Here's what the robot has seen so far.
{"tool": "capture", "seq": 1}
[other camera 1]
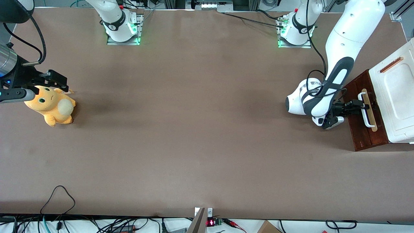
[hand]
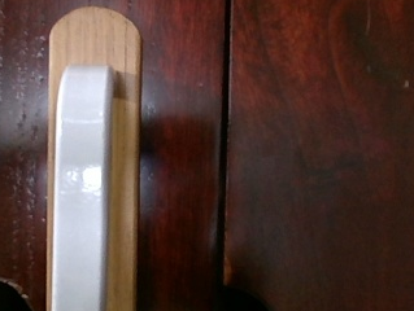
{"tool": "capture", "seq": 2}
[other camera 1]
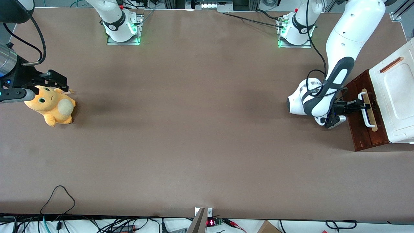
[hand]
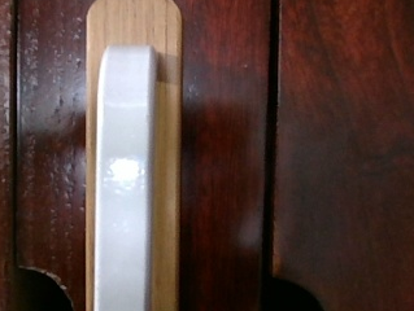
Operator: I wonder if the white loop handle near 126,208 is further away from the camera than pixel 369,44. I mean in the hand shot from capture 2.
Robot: no
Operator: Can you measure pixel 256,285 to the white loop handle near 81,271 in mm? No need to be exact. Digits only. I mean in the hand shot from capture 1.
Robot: 62
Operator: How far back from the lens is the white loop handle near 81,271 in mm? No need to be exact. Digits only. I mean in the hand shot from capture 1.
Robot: 133
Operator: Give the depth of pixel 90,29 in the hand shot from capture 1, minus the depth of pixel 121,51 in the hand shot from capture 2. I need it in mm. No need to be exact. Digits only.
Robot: 27
